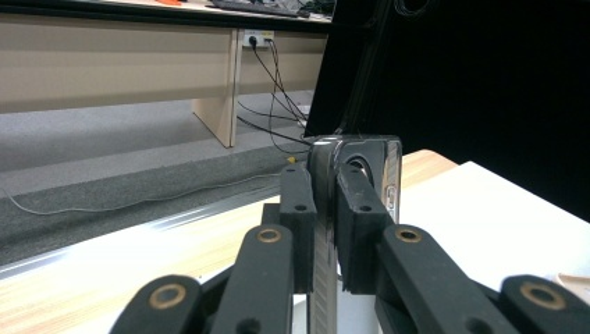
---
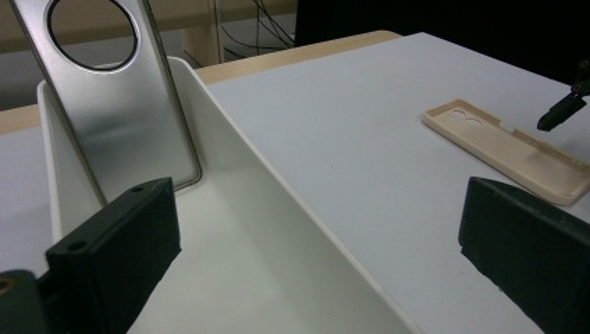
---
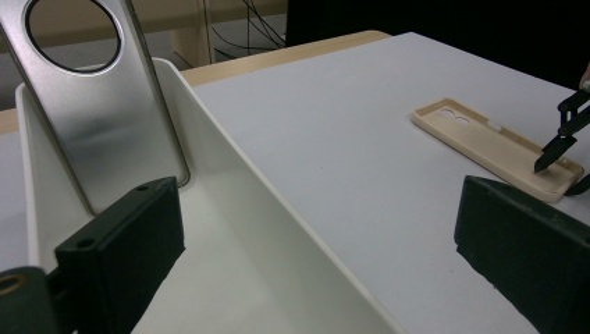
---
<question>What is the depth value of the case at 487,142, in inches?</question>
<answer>13.6 in</answer>
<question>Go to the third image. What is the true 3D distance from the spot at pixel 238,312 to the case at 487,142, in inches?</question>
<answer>12.8 in</answer>
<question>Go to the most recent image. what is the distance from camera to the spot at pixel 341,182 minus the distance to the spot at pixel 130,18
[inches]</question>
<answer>2.4 in</answer>
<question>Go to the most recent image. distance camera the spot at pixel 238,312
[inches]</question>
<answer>7.3 in</answer>
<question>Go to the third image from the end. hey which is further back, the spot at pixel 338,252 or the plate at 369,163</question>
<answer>the plate at 369,163</answer>
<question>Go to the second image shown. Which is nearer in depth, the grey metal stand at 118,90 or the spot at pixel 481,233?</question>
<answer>the spot at pixel 481,233</answer>
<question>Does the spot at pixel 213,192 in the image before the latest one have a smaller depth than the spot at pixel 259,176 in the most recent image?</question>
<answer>no</answer>
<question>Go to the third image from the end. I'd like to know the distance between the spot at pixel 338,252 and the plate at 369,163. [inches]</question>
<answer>1.6 in</answer>
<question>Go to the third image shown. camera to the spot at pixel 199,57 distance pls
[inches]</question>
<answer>70.2 in</answer>
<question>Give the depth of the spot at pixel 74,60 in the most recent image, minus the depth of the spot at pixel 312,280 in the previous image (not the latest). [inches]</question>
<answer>70.1 in</answer>
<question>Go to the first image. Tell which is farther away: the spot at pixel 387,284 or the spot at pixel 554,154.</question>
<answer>the spot at pixel 554,154</answer>
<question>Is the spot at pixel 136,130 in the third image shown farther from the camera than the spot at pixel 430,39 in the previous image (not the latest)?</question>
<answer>no</answer>
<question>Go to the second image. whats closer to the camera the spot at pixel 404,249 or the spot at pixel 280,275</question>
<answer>the spot at pixel 280,275</answer>
